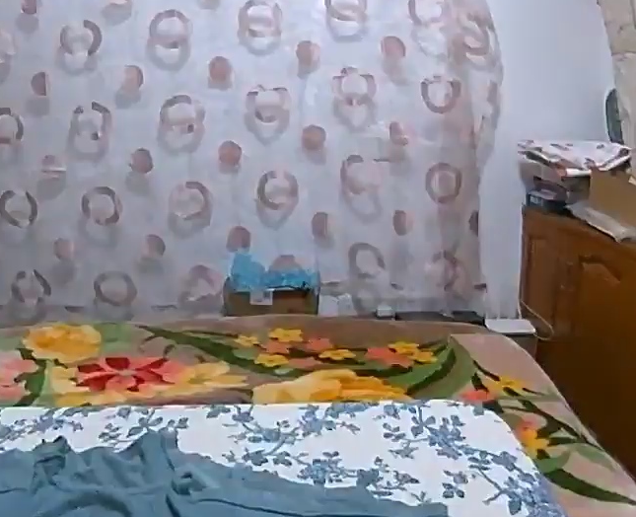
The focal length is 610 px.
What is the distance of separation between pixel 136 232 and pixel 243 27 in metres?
0.848

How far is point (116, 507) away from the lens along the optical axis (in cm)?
34.7

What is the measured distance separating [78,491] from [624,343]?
1.613 m

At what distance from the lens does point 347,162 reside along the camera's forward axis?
7.193ft

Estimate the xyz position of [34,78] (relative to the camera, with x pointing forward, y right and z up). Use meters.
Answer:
(2.039, -0.987, 0.709)

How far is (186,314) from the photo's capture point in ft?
7.322

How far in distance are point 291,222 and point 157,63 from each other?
0.742 m

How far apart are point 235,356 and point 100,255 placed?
41.96 inches

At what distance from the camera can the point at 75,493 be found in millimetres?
360

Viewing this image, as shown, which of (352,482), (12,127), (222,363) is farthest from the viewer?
(12,127)

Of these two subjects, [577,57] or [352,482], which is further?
[577,57]

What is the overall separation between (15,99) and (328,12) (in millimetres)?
1175

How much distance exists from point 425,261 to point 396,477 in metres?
1.881

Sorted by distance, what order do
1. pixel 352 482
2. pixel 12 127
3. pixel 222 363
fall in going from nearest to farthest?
pixel 352 482 < pixel 222 363 < pixel 12 127

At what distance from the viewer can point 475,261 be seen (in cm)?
226.3

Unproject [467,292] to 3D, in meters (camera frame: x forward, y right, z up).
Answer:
(2.274, 0.565, -0.107)

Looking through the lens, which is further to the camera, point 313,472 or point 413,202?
point 413,202

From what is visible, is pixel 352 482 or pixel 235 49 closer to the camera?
pixel 352 482

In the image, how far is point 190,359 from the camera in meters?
1.324

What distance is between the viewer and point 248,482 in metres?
0.390

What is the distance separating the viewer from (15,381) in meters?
1.161

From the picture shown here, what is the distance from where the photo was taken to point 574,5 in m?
2.149

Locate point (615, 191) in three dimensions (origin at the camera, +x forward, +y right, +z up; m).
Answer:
(1.739, 0.922, 0.245)
